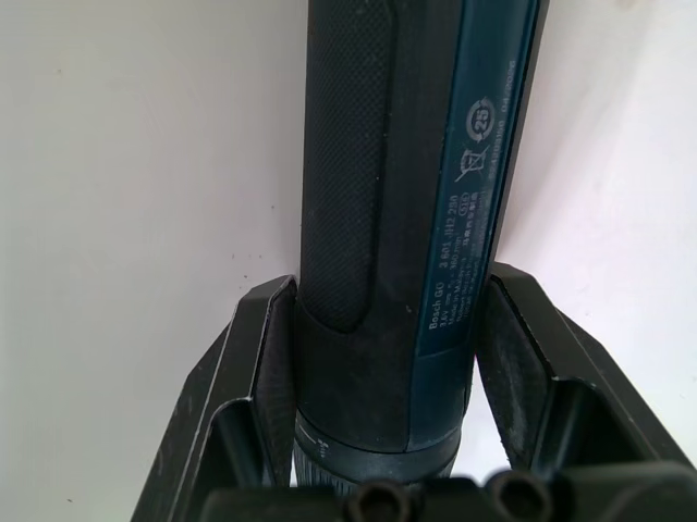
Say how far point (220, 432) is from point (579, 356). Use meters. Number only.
0.054
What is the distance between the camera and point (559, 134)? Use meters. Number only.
0.091
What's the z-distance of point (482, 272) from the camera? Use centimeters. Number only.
7.3
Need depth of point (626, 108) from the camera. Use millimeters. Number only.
88
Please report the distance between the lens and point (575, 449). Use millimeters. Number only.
62
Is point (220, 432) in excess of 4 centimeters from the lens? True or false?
True.
